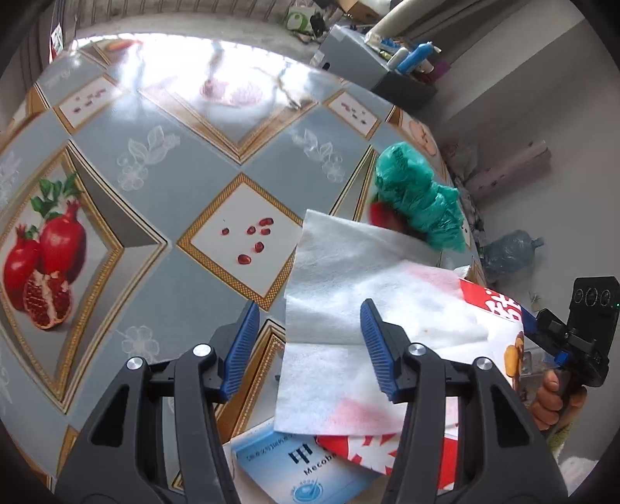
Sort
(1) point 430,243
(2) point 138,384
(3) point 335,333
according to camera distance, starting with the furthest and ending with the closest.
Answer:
(1) point 430,243 → (3) point 335,333 → (2) point 138,384

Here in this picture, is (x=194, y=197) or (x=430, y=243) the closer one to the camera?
(x=194, y=197)

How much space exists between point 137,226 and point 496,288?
1.984 meters

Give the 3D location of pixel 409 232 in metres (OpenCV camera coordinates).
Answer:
(0.096, -0.016, 0.221)

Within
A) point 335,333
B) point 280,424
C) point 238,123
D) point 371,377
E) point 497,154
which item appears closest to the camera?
point 280,424

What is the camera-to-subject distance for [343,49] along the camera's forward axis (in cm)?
69.8

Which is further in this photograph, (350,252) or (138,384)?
(350,252)

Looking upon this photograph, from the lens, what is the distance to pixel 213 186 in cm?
14.4

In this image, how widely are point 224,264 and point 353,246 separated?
0.093 m

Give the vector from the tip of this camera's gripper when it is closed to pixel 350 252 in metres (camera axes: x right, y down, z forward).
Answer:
(0.028, -0.032, 0.041)

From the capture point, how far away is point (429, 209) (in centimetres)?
19.2

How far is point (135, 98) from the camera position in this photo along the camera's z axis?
0.130 m

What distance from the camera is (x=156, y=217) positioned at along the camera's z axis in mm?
119

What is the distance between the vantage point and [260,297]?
0.136m

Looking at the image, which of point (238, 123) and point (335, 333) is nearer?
point (335, 333)

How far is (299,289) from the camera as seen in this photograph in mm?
147

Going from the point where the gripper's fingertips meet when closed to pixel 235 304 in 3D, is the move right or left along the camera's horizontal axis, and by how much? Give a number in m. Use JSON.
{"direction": "left", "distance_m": 0.043}

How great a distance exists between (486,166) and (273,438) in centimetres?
178.1

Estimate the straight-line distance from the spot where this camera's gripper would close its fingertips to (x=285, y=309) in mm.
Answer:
19

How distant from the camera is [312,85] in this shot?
0.236m

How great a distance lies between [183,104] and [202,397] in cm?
20.4

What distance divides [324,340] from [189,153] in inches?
6.00

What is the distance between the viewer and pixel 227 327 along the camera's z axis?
92mm

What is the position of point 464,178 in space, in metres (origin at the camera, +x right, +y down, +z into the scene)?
(1.034, -0.475, 1.334)

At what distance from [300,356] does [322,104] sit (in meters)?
0.244

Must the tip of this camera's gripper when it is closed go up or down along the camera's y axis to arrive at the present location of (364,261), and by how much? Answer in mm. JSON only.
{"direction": "up", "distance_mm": 25}

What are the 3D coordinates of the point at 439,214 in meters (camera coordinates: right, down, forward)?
(0.113, -0.030, 0.190)
